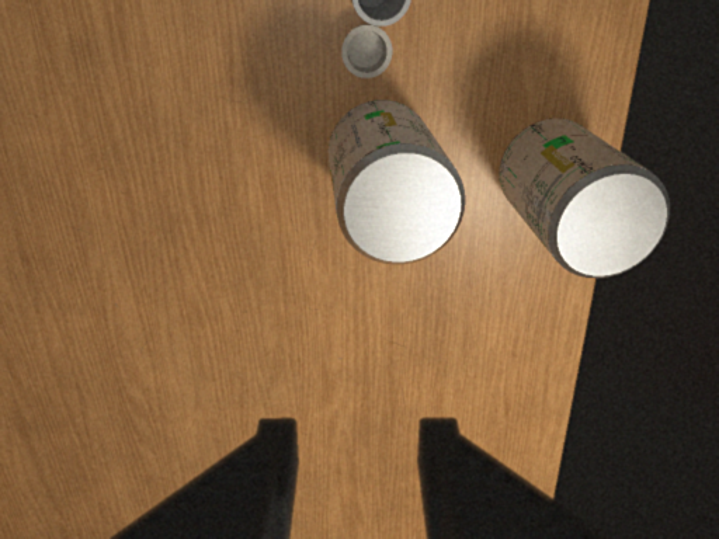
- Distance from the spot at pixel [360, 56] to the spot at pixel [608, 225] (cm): 19.1
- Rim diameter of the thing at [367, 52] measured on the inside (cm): 2.6
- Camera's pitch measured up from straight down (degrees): 29
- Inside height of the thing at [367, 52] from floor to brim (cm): 1.1
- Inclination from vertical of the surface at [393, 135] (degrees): 0
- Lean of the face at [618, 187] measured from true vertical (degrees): 90
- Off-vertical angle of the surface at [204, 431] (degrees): 90
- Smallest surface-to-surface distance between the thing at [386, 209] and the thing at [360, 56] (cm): 1.8
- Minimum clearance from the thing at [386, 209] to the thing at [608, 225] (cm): 5.3
